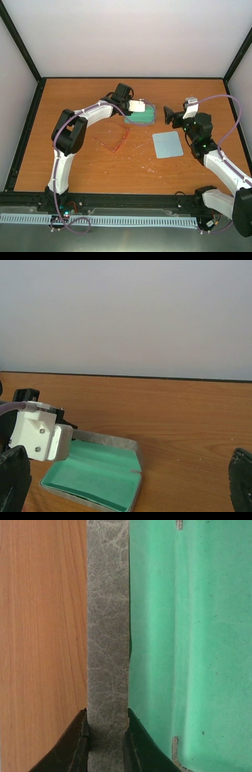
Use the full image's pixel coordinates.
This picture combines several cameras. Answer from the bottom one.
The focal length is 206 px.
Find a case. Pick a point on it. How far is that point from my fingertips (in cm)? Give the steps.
Where the fingertips would meet: at (105, 721), depth ~ 9.5 cm
Case: at (108, 625), depth ~ 7.0 cm
Forward = object depth - fingertip depth = 7.0 - 9.5 = -2.5 cm
Right of the fingertips ~ 0.1 cm
Down from the fingertips ~ -4.2 cm
Total distance = sqrt(forward**2 + right**2 + down**2) = sqrt((-2.5)**2 + 0.1**2 + (-4.2)**2) = 4.9 cm
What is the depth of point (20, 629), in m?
0.26
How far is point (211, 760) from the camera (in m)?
0.12
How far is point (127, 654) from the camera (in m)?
0.07
